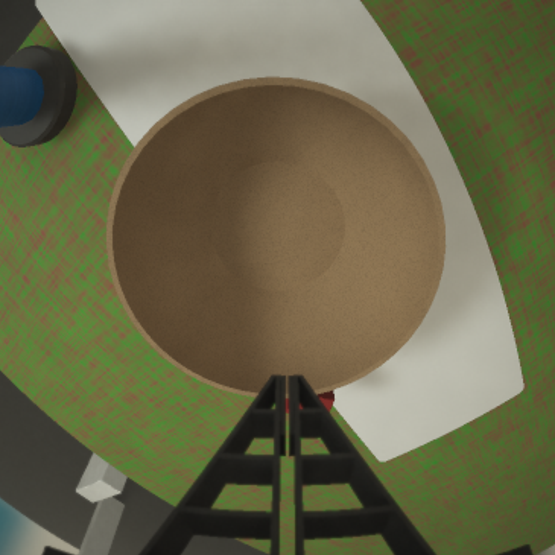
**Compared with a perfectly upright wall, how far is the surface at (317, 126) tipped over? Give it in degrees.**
40

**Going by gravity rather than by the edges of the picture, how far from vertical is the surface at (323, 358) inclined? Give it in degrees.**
21

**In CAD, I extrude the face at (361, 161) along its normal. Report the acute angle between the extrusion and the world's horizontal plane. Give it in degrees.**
43

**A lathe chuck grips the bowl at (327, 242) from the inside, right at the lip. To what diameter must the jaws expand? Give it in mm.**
202

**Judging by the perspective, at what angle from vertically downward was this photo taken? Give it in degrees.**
24

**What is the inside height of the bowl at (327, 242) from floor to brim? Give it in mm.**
74

